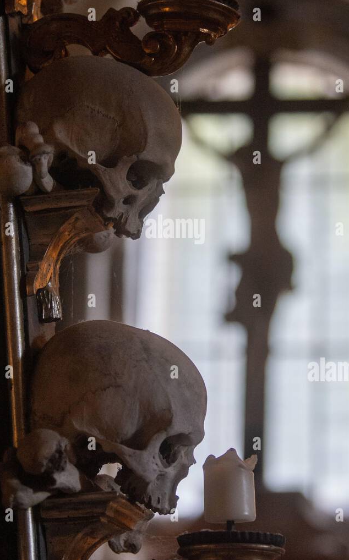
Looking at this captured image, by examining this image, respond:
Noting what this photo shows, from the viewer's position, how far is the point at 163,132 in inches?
46.9

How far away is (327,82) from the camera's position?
434 centimetres

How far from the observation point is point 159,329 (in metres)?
3.75

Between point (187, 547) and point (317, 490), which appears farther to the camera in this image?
point (317, 490)

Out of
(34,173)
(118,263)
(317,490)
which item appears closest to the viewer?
(34,173)

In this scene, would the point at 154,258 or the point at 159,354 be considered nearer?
the point at 159,354

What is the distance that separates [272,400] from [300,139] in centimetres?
95

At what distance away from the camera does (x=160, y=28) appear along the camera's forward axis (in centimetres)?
120

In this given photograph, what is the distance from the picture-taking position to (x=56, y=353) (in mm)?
1163

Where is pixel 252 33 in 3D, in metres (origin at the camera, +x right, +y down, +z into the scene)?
(0.28, -0.88, 4.28)

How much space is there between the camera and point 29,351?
119cm

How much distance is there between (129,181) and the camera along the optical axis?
1.19 meters

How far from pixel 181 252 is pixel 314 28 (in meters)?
0.93

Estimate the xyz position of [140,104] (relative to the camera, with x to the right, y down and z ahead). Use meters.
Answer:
(-0.03, -0.17, 1.17)

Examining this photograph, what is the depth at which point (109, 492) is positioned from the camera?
44.2 inches

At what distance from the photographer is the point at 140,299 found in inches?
145

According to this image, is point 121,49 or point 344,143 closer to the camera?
point 121,49

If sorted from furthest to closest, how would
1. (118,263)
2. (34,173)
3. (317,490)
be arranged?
(317,490)
(118,263)
(34,173)

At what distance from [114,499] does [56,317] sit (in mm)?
198

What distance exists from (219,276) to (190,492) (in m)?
0.82

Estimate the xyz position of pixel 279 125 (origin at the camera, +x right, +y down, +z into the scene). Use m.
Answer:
(0.37, -0.55, 4.28)

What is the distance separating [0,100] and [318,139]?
3.18 meters

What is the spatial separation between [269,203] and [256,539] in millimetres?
2965
